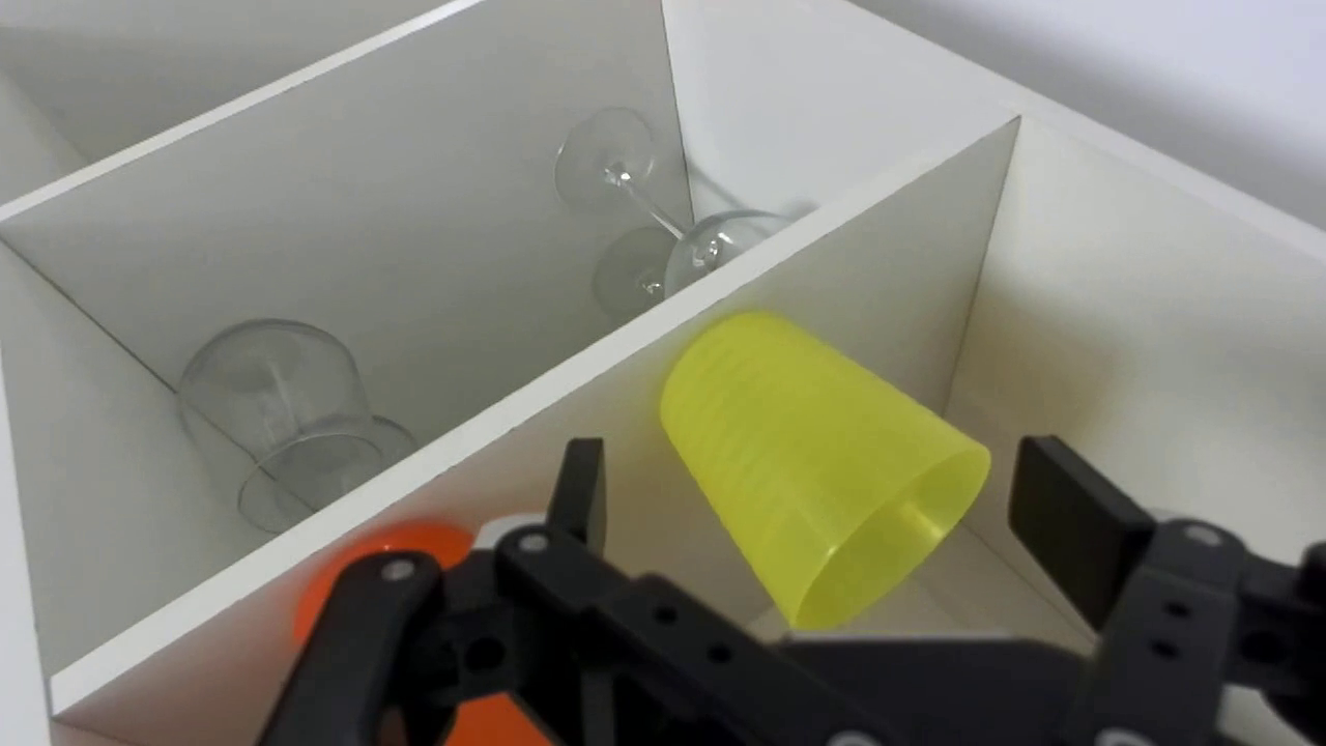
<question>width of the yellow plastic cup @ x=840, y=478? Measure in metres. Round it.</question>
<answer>0.07 m</answer>
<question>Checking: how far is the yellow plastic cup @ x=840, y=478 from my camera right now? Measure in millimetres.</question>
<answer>205 mm</answer>
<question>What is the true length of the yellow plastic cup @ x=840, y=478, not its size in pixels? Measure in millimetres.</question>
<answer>100 mm</answer>
